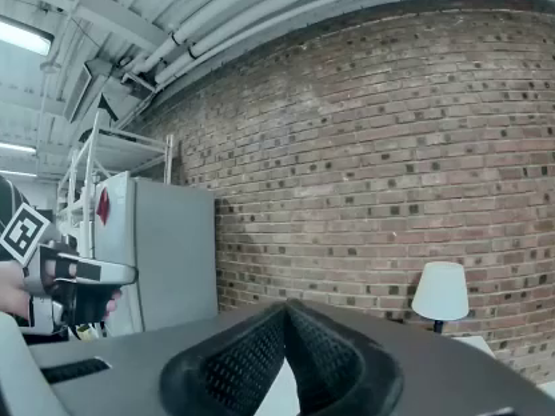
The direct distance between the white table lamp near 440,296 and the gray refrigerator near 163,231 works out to 119 centimeters.
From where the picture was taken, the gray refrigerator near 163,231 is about 88 centimeters away.
